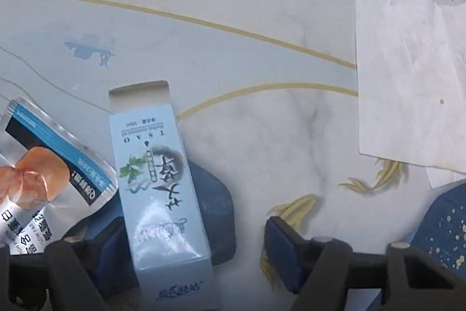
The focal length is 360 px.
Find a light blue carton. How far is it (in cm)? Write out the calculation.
Location: (161, 198)
Opposite edges: (124, 218), (198, 204)
Size in the image = √((198 − 124)² + (218 − 204)²) = 75 px
Real size ≈ 3.0 cm
Depth = focal length × real size / size in the image = 360 × 3.0 / 75 = 14.4 cm
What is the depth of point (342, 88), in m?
0.194
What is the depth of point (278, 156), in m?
0.178
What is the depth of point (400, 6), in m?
0.221
